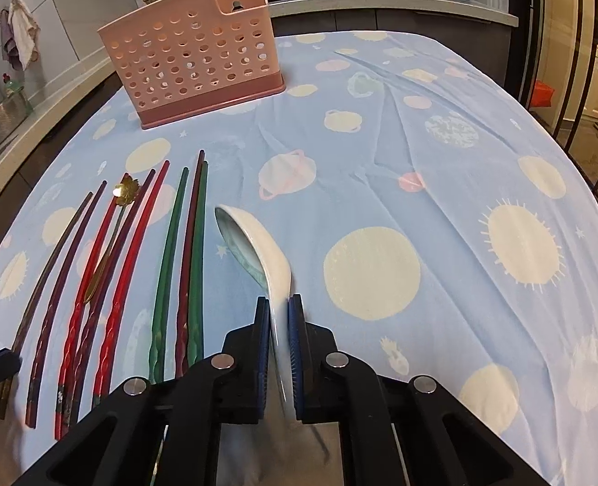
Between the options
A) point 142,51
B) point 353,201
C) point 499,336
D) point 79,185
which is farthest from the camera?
point 79,185

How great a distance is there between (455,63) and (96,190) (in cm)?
49.5

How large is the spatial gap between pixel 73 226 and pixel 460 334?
1.001 ft

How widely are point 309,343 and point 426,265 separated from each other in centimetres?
8.9

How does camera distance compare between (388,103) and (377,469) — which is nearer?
(377,469)

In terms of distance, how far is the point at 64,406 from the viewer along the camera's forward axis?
105mm

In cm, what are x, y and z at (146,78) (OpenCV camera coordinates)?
(-16.8, -18.6, 24.7)

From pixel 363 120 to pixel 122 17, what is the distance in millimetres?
265

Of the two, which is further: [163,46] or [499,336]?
[163,46]

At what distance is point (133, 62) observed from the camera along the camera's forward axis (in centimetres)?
22.1

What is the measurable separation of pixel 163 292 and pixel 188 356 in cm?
4.4

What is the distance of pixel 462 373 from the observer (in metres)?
0.105

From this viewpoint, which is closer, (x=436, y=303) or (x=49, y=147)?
(x=436, y=303)

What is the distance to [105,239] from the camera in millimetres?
186

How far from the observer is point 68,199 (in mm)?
231

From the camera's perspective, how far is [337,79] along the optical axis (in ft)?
0.952

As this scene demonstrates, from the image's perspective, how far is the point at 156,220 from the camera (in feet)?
0.620

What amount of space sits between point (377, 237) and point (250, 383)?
0.369 ft

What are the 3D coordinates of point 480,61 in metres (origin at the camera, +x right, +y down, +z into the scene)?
(0.623, -0.597, 0.659)

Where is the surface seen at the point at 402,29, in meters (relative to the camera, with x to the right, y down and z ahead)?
(0.313, -0.612, 0.612)

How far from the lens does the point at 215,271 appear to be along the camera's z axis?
0.156 m

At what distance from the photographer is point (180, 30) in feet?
0.679

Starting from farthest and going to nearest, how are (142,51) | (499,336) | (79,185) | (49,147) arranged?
1. (49,147)
2. (79,185)
3. (142,51)
4. (499,336)
